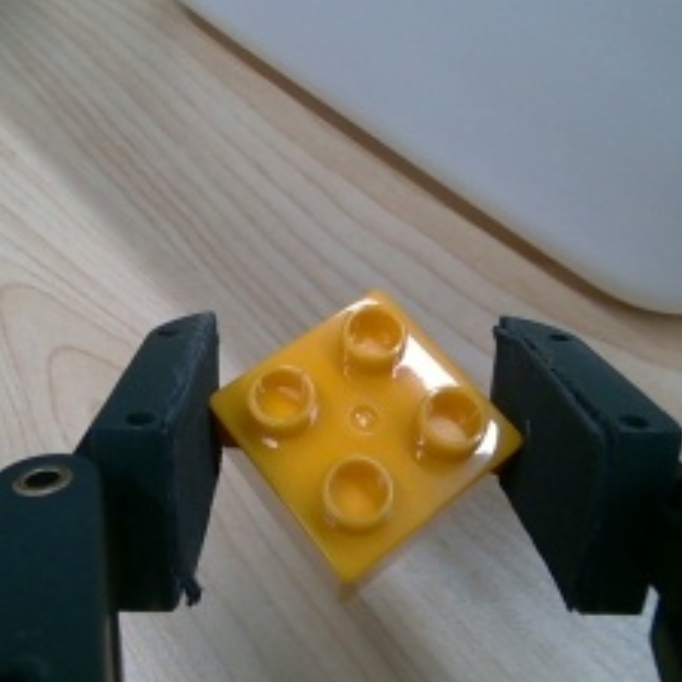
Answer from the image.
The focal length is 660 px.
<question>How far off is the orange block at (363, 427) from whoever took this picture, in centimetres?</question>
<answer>9.3 cm from the camera.</answer>
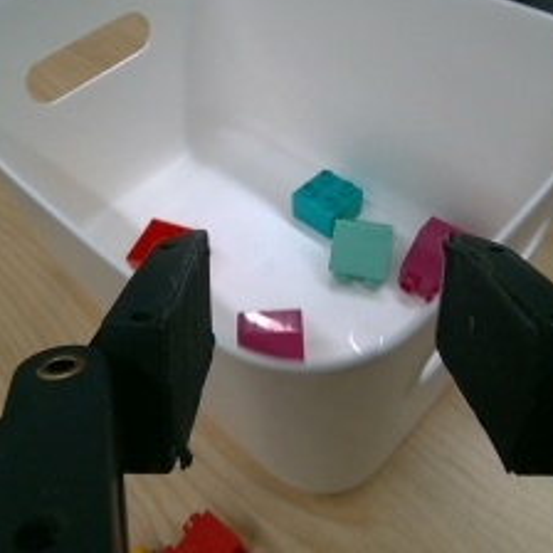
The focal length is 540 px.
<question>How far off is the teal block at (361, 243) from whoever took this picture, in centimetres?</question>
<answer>29.7 cm from the camera.</answer>
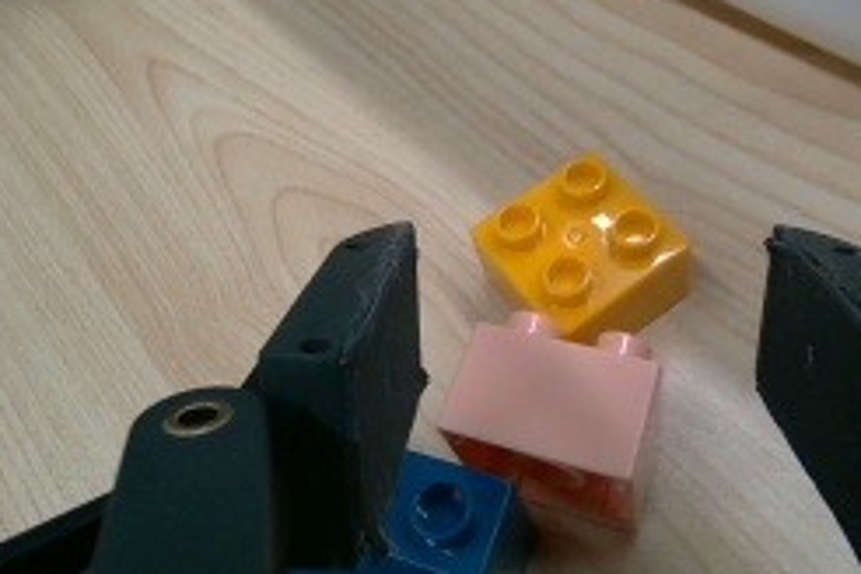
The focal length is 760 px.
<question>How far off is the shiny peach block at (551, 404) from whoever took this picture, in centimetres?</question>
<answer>11.8 cm from the camera.</answer>
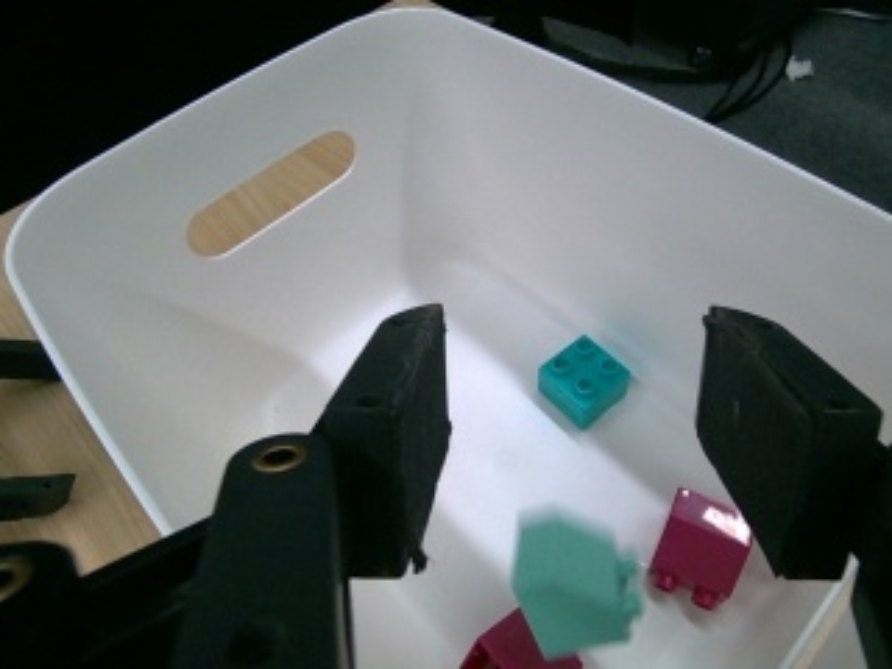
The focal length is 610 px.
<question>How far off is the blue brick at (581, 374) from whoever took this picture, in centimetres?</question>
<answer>28.3 cm from the camera.</answer>
